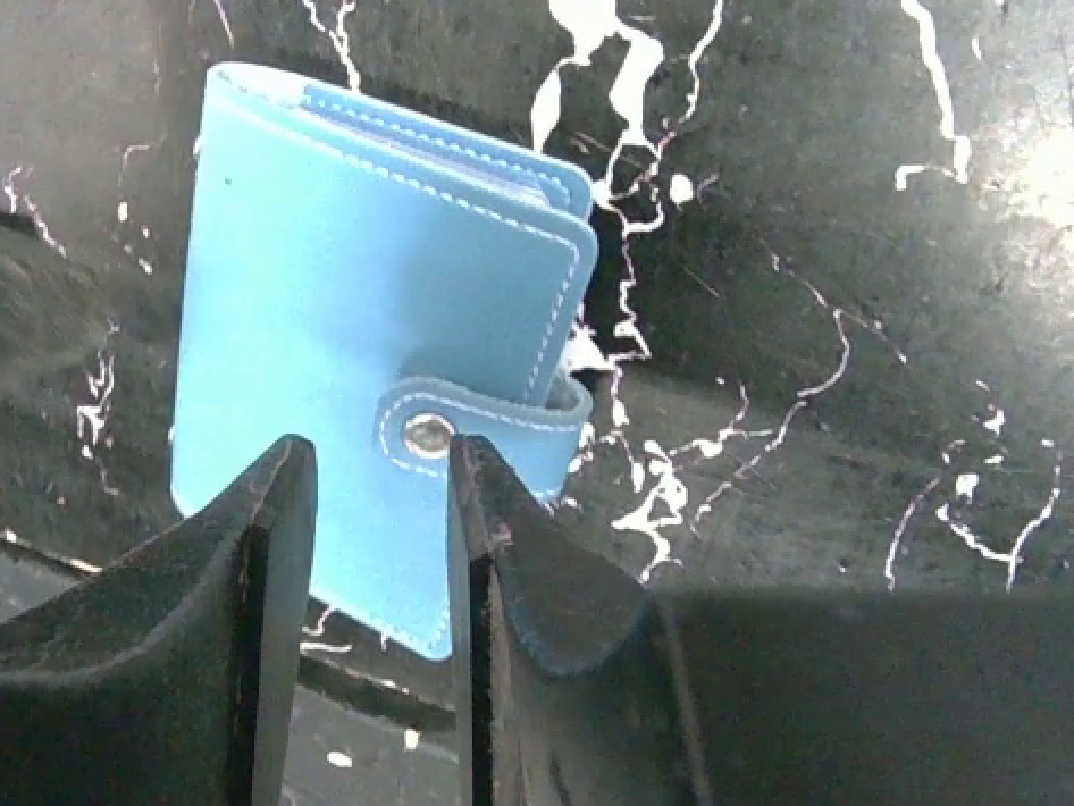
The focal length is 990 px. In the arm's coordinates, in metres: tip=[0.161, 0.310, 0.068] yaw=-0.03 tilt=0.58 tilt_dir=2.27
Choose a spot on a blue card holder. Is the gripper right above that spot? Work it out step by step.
Blue card holder: pixel (393, 246)
Spot straight below the gripper: (456, 361)
Offset right in the image ≈ -0.012 m
Offset up in the image ≈ 0.021 m
Image right, in the arm's axes = (cos(yaw), sin(yaw)) = (cos(-0.03), sin(-0.03)) = (1.000, -0.030)
Image up, in the arm's axes = (-sin(yaw), cos(yaw)) = (0.030, 1.000)
Move = offset right × image right + offset up × image up = -0.012 × (1.000, -0.030) + 0.021 × (0.030, 1.000) = (-0.011, 0.021) m
Target = tip + move = (0.161, 0.310) + (-0.011, 0.021) = (0.150, 0.331) m
Length of the move = √((-0.011)² + 0.021²) = 0.024 m
Lined up (within 0.02 m)? 0.024 ≥ 0.02, so no
